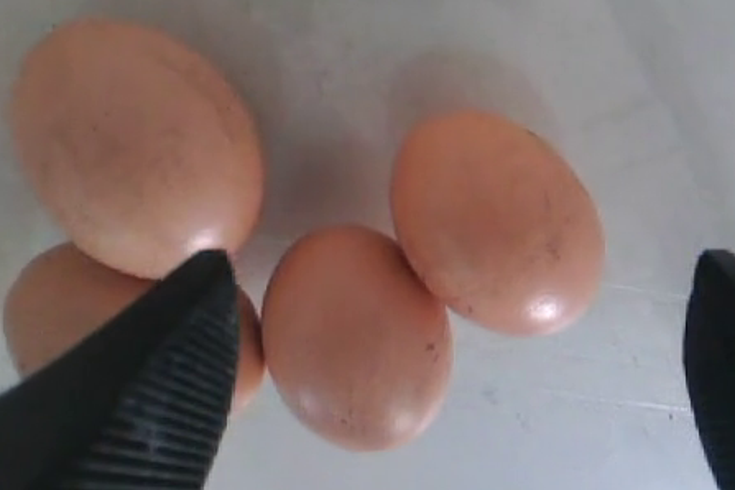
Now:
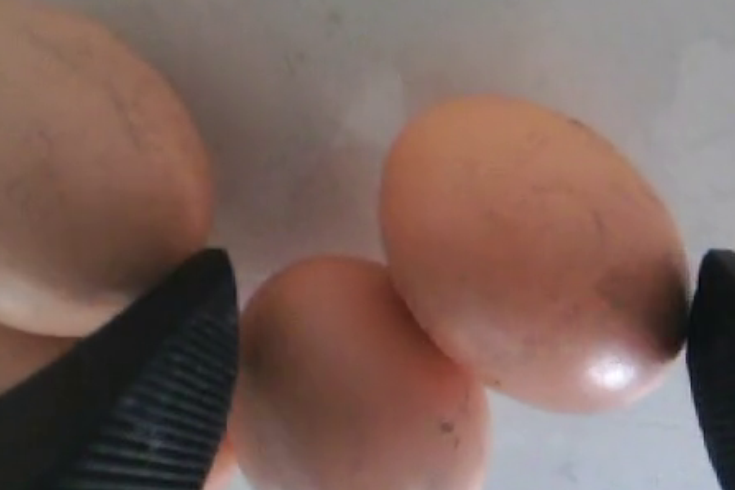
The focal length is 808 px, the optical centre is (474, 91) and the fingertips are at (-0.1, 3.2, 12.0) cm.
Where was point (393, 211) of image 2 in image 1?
[401, 192]
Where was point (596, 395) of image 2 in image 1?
[536, 322]
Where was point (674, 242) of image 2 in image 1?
[596, 217]
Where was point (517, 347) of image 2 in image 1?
[486, 288]
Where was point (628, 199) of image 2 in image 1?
[567, 188]
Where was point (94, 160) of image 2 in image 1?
[203, 149]
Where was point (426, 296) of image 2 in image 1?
[423, 252]
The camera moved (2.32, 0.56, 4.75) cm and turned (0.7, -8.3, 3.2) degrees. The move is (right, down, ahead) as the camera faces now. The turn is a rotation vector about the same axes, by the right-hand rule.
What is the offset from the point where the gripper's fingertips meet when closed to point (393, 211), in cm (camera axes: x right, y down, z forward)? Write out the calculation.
In image 1: (401, 192)
Lens distortion: small
Without the rotation = (401, 192) rotated by (-0.7, 8.3, -3.2) degrees = (524, 202)
Parallax in x = 524 − 393 = 131 px
Pixels from centre = 524 − 474 = 50 px
Depth = (focal length × move right − pixels from centre × move ahead) / parallax = (808 × 2.32 − 50 × 4.75) / 131 = (1874.56 − 237.5) / 131 = 1637.06 / 131 = 12.5 cm
Right of the camera = (x − centre x) × depth / focal length = (393 − 474) × 12.5 / 808 = -1.3 cm
Down from the camera = (y − centre y) × depth / focal length = (211 − 91) × 12.5 / 808 = 1.9 cm
From the fingertips = (right, down, depth) − fingertips = (-1.3, 1.9, 12.5) − (-0.1, 3.2, 12.0) = (-1.2, -1.3, 0.5) cm
Between the fingers? maybe
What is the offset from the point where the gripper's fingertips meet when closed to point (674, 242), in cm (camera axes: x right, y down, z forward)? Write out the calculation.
In image 1: (596, 217)
Lens distortion: small
Without the rotation = (596, 217) rotated by (-0.7, 8.3, -3.2) degrees = (727, 221)
Parallax in x = 727 − 674 = 53 px
Pixels from centre = 727 − 474 = 253 px
Depth = (focal length × move right − pixels from centre × move ahead) / parallax = (808 × 2.32 − 253 × 4.75) / 53 = (1874.56 − 1201.75) / 53 = 672.81 / 53 = 12.7 cm
Right of the camera = (x − centre x) × depth / focal length = (674 − 474) × 12.7 / 808 = 3.1 cm
Down from the camera = (y − centre y) × depth / focal length = (242 − 91) × 12.7 / 808 = 2.4 cm
From the fingertips = (right, down, depth) − fingertips = (3.1, 2.4, 12.7) − (-0.1, 3.2, 12.0) = (3.2, -0.8, 0.7) cm
Between the fingers? maybe
